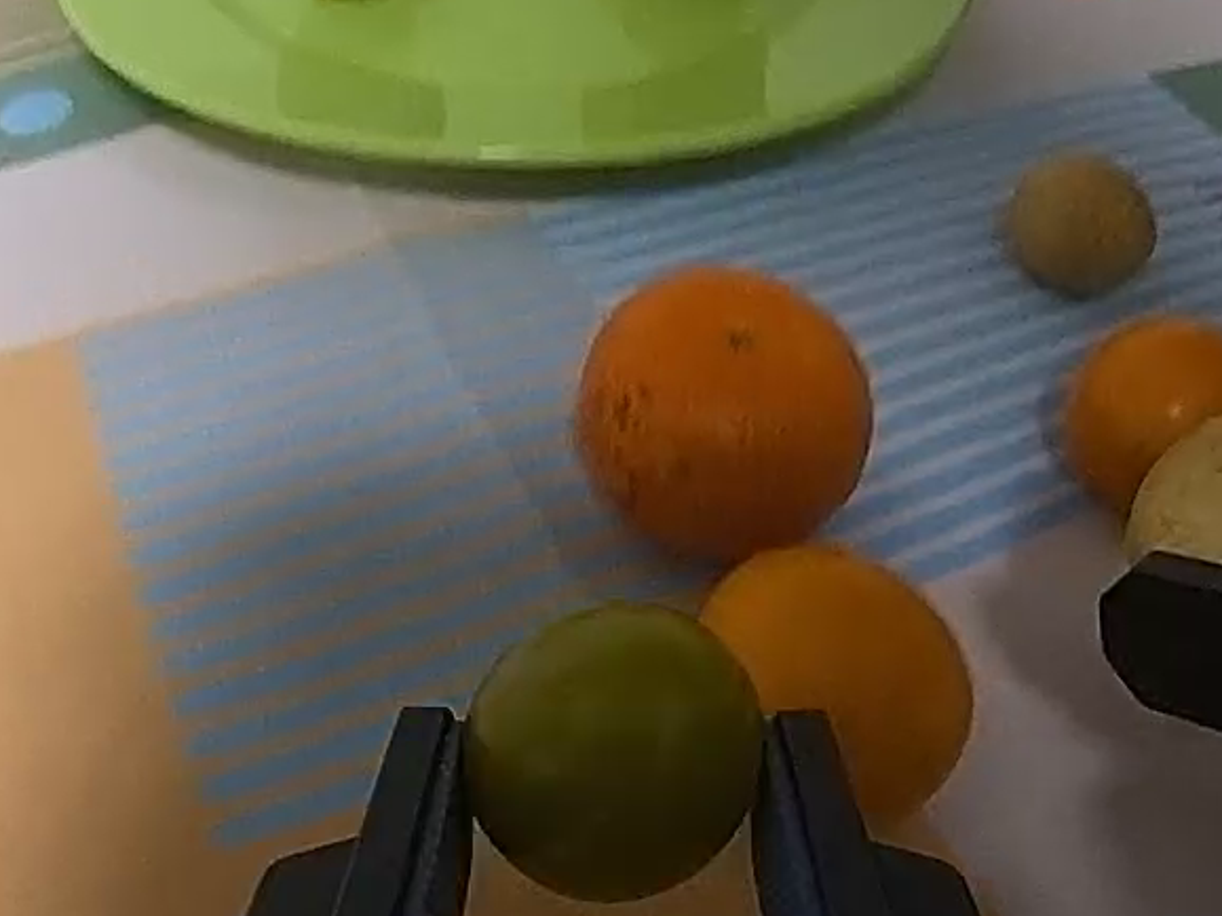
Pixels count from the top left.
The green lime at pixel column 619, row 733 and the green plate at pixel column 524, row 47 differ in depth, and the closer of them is the green lime.
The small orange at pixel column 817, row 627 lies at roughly 15 centimeters from the camera.
